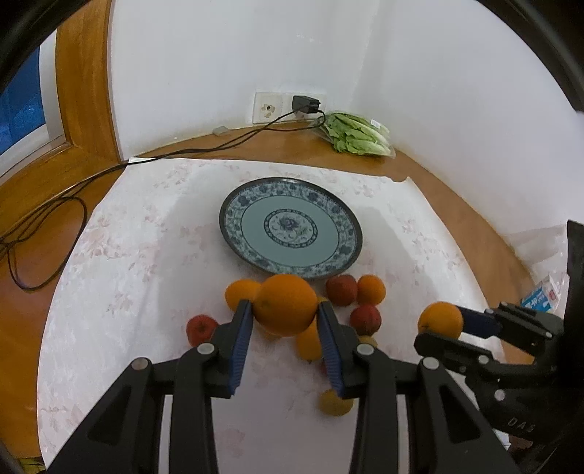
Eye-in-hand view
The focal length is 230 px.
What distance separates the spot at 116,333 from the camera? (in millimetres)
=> 155 mm
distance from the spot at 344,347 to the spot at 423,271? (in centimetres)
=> 26.0 cm
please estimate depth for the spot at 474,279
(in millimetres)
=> 275 mm
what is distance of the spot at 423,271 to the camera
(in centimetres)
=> 27.2 cm
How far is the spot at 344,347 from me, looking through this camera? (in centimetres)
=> 8.1 cm
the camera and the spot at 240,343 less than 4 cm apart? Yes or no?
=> no
